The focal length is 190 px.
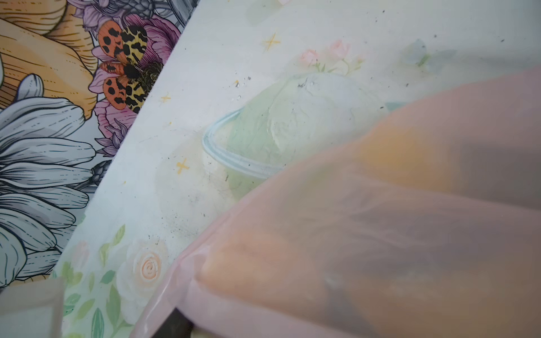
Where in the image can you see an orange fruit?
(395,155)

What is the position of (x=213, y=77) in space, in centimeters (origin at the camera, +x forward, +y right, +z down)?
(30.4, -8.2, -15.2)

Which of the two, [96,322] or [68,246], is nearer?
[96,322]

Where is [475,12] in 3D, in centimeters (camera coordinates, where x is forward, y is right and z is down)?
(20.0, 22.0, -16.4)

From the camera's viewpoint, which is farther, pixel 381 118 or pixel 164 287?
pixel 381 118

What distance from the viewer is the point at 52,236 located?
13.55 inches

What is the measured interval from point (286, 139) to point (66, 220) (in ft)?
1.426

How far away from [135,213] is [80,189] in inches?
7.16

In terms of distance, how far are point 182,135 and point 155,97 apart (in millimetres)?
111

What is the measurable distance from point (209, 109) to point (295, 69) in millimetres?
137

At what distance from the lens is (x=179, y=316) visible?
6.9cm

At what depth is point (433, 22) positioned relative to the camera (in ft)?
0.694

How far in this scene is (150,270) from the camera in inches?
9.75

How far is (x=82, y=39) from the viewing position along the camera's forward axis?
1.001ft

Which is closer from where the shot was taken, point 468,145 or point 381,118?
point 468,145

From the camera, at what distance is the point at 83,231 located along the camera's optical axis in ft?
1.015

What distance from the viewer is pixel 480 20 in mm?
196

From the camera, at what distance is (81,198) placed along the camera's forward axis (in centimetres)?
36.6
